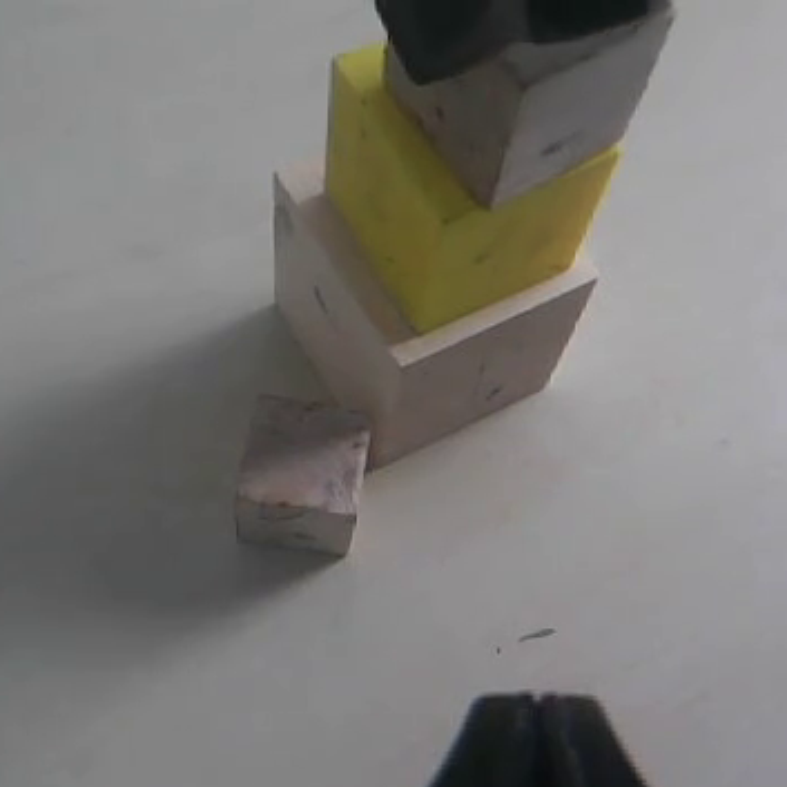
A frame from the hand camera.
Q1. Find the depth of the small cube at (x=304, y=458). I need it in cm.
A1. 36.1

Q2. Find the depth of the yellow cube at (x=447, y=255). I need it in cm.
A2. 31.0

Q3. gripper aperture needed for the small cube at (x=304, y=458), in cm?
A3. 3.8

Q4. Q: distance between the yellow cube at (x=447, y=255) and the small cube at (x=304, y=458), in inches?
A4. 3.6

